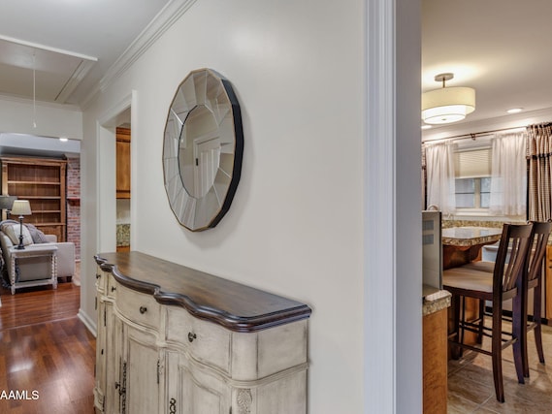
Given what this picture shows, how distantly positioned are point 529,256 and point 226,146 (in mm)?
2316

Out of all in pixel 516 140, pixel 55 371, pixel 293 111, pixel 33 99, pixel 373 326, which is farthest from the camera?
pixel 516 140

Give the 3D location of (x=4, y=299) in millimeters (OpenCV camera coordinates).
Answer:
(-3855, 1307, 4733)

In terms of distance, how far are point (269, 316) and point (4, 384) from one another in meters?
2.59

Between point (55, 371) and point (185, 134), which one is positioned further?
point (55, 371)

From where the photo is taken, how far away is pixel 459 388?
2.50 metres

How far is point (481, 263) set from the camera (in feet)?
10.2

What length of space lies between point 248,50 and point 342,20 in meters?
0.54

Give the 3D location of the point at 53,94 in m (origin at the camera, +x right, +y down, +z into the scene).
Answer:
(-2.38, -1.21, 3.60)

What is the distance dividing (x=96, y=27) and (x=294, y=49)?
5.52 feet

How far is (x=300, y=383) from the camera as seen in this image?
1199mm

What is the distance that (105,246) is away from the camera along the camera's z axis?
330 centimetres

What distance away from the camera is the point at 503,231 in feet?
7.58

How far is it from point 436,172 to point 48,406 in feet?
17.4

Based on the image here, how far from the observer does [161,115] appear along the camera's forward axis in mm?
2257

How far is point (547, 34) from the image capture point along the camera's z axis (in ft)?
8.02

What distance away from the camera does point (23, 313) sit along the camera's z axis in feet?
13.5

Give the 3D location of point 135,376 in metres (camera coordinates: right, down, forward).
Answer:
(-0.69, 0.83, 1.65)

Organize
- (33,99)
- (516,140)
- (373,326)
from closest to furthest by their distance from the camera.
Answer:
(373,326) < (33,99) < (516,140)

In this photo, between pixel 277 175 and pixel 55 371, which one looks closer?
pixel 277 175

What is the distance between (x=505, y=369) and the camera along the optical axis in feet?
9.26

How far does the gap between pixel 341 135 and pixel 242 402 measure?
907mm

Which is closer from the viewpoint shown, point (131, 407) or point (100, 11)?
point (131, 407)
